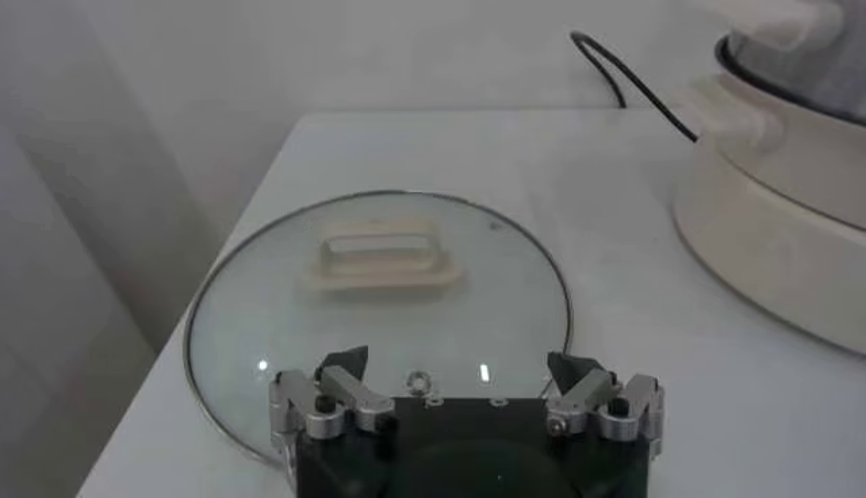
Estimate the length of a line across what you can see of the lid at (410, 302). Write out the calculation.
Actual size ~ 27.9 cm
Edge pixels: (186, 359), (555, 267)
Size in pixels = sqrt((555 - 186)**2 + (359 - 267)**2) = 380 px
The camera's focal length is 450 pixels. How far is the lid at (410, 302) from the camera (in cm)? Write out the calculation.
Depth = focal length * actual size / size in pixels = 450 * 27.9 / 380 = 33.0 cm
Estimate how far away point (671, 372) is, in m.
0.293
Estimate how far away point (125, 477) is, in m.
0.241
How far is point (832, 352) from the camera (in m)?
0.303
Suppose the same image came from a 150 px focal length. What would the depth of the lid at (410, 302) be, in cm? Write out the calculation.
Depth = focal length * actual size / size in pixels = 150 * 27.9 / 380 = 11.0 cm
